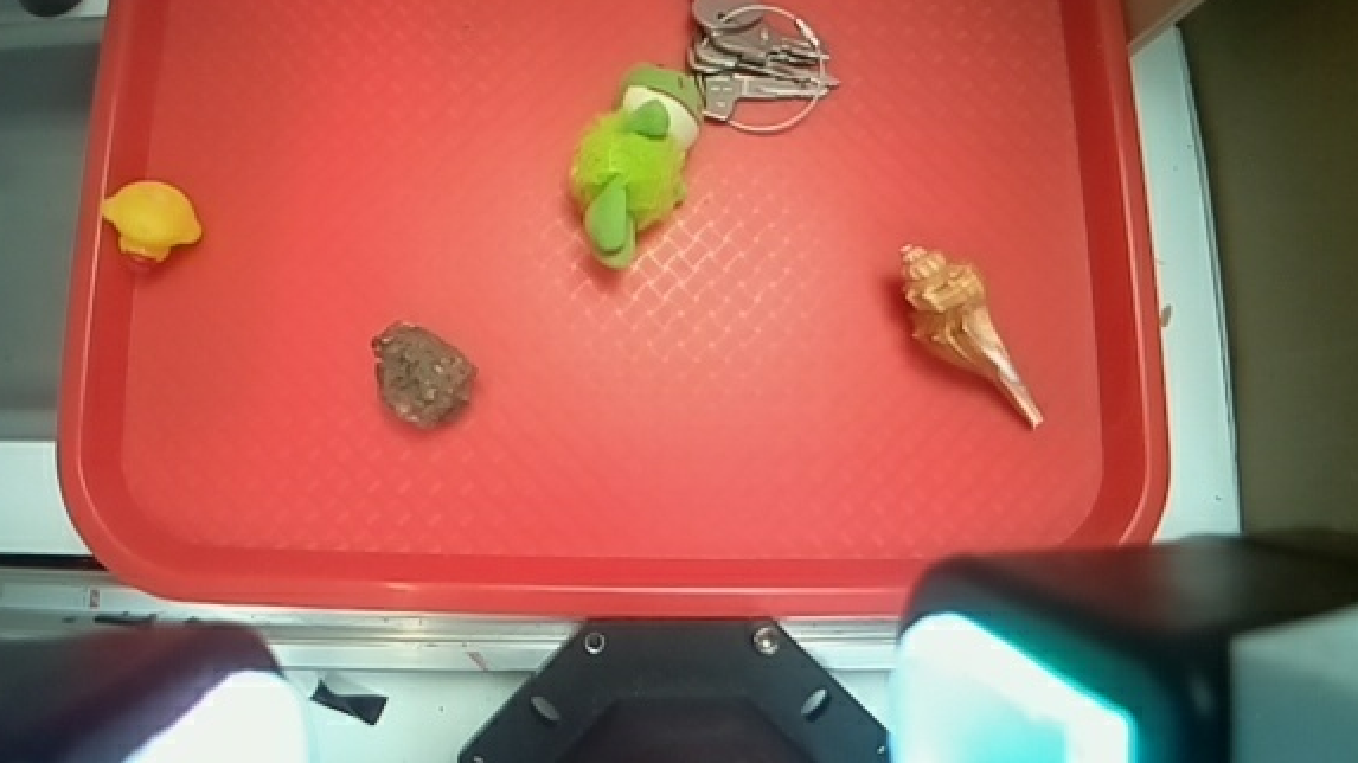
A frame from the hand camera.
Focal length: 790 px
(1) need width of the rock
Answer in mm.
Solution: 38
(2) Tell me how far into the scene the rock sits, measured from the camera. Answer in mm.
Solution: 275
